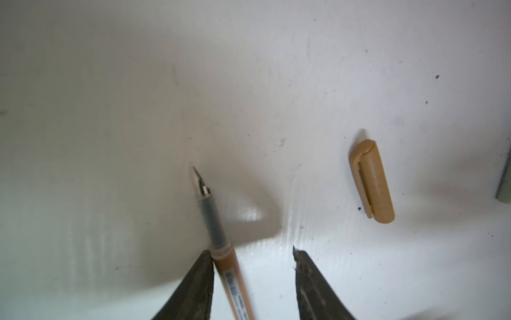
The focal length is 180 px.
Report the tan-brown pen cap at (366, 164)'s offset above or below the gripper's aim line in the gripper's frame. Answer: To bring the jaws onto the tan-brown pen cap at (366, 164) vertically in the wrist view, the gripper should travel 1.5 inches up.
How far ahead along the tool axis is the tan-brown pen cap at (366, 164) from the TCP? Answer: Along the tool axis, the tan-brown pen cap at (366, 164) sits beyond the tool tip by 1.2 inches.
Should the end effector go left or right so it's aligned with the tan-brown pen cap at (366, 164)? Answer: Relative to the gripper, the tan-brown pen cap at (366, 164) is on the right.
